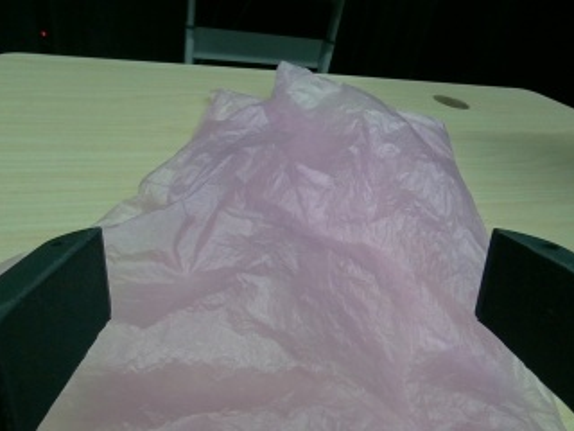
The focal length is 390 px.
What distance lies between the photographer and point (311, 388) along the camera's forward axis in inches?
6.18

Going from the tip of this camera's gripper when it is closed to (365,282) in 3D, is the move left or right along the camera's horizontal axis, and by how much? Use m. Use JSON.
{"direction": "right", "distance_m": 0.041}

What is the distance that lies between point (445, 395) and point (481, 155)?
30.3 cm

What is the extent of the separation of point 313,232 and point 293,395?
0.334 feet

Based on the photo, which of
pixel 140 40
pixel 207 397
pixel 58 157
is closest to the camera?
pixel 207 397

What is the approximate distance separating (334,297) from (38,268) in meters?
0.149

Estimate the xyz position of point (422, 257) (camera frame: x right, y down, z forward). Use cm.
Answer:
(8.2, 2.6, 24.4)

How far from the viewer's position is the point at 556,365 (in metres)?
0.082

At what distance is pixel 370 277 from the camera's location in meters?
0.219

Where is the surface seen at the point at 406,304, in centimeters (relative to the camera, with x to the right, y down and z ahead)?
(6.3, 4.7, 21.1)

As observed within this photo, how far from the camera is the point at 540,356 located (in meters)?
0.085

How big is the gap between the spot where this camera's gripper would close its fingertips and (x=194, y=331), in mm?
68

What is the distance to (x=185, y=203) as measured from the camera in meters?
0.206

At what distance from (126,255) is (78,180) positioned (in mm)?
99

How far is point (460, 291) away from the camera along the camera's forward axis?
22.7 cm

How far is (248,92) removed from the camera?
0.433 meters

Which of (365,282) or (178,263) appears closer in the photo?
(178,263)

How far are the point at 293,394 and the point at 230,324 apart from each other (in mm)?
37

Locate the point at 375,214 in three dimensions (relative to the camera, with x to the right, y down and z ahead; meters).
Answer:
(0.059, -0.001, 0.266)

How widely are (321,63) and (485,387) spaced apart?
219.1 cm

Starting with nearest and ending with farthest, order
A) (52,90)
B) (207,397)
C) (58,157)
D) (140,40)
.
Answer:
(207,397) → (58,157) → (52,90) → (140,40)

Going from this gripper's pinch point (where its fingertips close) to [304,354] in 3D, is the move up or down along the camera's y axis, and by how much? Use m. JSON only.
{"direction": "down", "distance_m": 0.051}

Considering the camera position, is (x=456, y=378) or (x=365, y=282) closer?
(x=456, y=378)

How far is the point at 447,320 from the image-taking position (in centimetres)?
20.9

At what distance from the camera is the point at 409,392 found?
6.70 inches

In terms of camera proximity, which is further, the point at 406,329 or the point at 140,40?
the point at 140,40

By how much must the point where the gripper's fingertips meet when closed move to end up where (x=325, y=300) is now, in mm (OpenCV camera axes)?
(17, 34, 76)
